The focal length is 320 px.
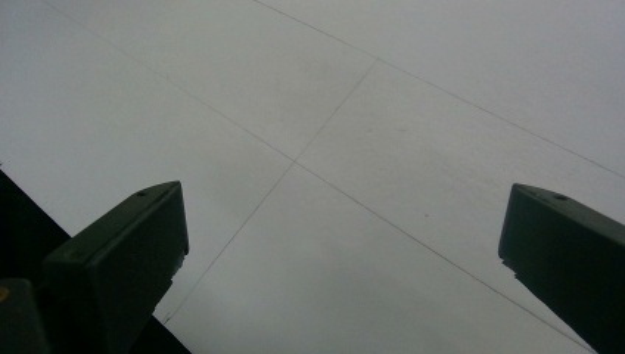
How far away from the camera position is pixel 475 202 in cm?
17.4

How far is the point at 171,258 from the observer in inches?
3.35

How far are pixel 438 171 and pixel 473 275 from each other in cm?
5.8

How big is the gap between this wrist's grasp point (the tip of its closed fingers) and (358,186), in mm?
72

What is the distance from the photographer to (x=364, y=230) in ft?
0.566

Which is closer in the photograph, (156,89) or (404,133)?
(404,133)

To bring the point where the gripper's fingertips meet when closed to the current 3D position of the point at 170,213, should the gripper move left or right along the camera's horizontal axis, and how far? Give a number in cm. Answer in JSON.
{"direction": "left", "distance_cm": 4.7}

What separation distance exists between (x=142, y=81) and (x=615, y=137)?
29.8 centimetres

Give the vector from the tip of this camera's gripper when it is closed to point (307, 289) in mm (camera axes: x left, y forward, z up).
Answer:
(11, 51, -51)

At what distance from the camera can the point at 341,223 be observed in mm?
175

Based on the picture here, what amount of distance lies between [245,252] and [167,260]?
0.092 meters

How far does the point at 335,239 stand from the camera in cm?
17.2

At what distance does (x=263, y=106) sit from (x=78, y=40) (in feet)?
0.528

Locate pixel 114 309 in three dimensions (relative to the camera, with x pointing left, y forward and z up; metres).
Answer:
(0.038, 0.062, -0.026)

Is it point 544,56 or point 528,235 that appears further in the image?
point 544,56

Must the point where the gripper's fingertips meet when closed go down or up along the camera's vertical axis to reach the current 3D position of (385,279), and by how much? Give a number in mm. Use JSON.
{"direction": "down", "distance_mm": 46}

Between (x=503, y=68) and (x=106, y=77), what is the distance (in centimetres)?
27.1

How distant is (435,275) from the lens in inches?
6.36

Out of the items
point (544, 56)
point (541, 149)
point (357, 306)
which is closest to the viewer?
point (357, 306)

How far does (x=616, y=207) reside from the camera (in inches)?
6.60

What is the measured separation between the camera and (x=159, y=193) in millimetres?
84

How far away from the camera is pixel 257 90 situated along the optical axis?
0.213 meters

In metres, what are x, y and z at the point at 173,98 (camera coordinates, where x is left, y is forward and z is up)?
(0.094, 0.216, 0.053)

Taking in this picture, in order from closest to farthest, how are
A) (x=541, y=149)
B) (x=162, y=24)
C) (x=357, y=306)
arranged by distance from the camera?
(x=357, y=306), (x=541, y=149), (x=162, y=24)

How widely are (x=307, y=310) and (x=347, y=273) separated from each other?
27 mm

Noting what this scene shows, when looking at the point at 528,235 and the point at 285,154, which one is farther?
the point at 285,154

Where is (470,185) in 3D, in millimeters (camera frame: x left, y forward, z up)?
(-89, 178, -5)
